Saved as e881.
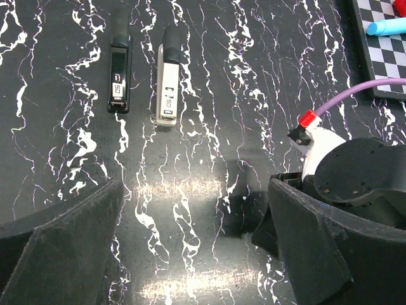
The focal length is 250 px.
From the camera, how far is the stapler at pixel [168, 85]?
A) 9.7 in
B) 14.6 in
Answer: B) 14.6 in
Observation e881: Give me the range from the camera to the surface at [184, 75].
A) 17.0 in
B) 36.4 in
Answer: A) 17.0 in
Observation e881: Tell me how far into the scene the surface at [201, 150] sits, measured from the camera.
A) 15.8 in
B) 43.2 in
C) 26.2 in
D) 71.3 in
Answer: A) 15.8 in
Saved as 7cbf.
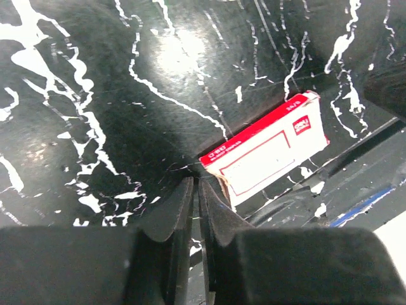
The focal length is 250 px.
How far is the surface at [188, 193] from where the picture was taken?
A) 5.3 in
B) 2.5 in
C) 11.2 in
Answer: A) 5.3 in
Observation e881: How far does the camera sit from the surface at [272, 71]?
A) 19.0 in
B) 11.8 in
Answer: A) 19.0 in
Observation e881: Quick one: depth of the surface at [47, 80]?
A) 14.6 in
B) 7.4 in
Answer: A) 14.6 in
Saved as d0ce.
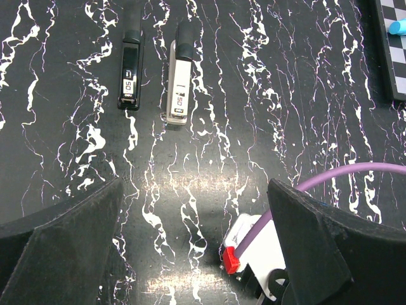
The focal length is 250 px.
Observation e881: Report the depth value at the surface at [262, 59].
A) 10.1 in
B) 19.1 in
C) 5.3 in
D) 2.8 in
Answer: B) 19.1 in
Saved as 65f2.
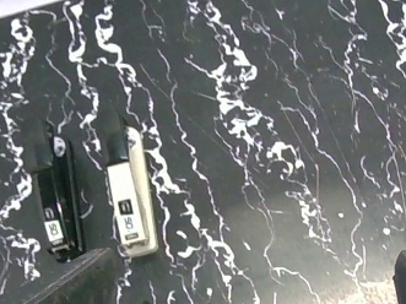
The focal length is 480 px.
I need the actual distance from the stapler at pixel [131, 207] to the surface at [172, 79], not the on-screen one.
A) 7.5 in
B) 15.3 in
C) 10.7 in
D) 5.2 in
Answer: A) 7.5 in
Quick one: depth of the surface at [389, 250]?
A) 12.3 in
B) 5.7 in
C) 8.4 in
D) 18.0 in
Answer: D) 18.0 in
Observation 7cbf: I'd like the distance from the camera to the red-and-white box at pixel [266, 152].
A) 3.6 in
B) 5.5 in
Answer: B) 5.5 in
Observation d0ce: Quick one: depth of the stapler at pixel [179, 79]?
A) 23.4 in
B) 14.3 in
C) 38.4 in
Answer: B) 14.3 in
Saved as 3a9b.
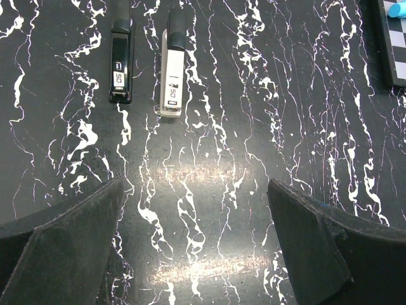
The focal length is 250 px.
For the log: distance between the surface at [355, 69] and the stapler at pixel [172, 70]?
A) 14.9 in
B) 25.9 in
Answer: A) 14.9 in
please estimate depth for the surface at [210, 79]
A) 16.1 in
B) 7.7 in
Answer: A) 16.1 in
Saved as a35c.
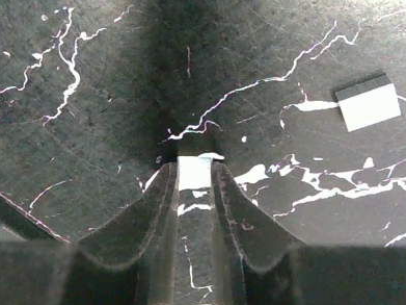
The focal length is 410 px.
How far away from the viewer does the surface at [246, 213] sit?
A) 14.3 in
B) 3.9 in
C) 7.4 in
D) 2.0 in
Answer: B) 3.9 in
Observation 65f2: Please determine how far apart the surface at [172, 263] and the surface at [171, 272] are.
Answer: 0.4 in
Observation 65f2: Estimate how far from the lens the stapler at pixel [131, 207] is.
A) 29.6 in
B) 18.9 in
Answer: B) 18.9 in
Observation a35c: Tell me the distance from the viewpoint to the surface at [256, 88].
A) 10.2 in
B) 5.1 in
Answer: B) 5.1 in
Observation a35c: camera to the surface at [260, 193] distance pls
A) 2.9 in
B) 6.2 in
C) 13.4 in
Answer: B) 6.2 in
